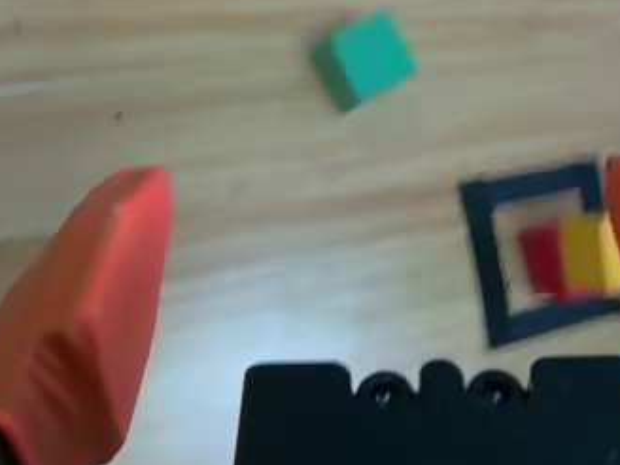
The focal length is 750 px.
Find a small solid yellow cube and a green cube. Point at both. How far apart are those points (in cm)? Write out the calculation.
Small solid yellow cube: pixel (586, 235), depth ≈ 40.0 cm
Green cube: pixel (365, 57), depth ≈ 39.9 cm
Offset in the image plane ≈ 15.2 cm
Depth offset = 40.0 − 39.9 = 0.1 cm
Straight-line distance = √(offset in the image plane² + depth offset²) = √(15.2² + 0.1²) = 15.2 cm
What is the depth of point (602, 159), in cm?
48.2
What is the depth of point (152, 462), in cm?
37.8
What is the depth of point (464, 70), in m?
0.461
